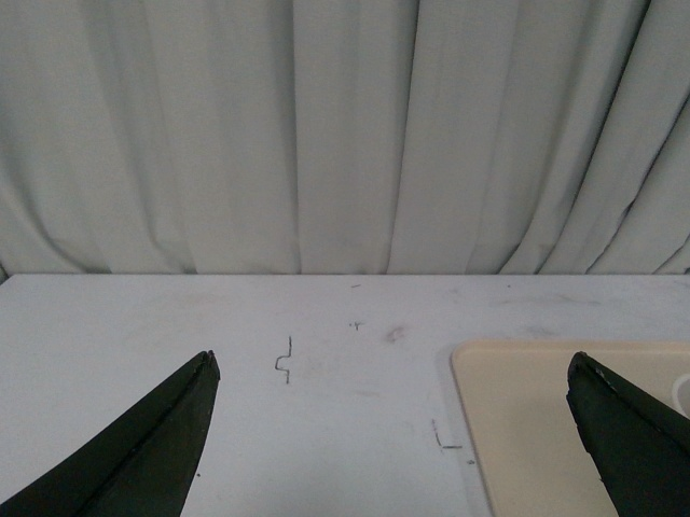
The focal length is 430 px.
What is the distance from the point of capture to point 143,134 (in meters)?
0.46

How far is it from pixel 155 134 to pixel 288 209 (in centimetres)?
16.5

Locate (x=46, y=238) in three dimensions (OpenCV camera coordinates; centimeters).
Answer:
(-37.9, -3.4, 54.3)

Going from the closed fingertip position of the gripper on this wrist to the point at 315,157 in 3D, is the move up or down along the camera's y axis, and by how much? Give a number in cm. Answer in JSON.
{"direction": "up", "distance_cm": 13.8}

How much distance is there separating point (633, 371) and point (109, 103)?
2.002 feet

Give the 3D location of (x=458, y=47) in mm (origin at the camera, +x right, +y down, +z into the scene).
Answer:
(109, -207, 407)

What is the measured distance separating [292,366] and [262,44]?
1.050 ft

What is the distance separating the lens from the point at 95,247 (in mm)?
552

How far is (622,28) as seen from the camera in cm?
41.5

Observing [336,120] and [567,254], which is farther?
[567,254]

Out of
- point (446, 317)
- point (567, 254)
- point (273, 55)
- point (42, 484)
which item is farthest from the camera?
point (567, 254)

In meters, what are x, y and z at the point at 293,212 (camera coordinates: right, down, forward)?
(-0.061, -0.063, 0.520)

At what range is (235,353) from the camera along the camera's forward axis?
46.3 centimetres

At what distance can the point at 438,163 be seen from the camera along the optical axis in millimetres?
479

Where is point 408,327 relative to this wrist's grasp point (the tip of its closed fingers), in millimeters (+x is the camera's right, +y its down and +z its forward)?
(65, 53, 404)

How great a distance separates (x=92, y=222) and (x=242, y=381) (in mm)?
279

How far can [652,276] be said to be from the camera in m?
0.62

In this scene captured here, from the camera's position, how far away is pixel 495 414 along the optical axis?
0.40 m

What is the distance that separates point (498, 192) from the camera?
51.6 centimetres

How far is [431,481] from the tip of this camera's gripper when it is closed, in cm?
28.9

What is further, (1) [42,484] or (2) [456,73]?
(2) [456,73]

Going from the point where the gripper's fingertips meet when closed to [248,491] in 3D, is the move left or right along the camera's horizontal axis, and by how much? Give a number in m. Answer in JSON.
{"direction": "left", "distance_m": 0.083}

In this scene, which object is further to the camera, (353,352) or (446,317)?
(446,317)

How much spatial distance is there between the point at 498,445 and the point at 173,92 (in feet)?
1.47

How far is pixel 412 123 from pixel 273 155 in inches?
6.04

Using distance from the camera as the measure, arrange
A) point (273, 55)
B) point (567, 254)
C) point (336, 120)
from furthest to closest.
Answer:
1. point (567, 254)
2. point (336, 120)
3. point (273, 55)

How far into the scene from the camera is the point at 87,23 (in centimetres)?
38.9
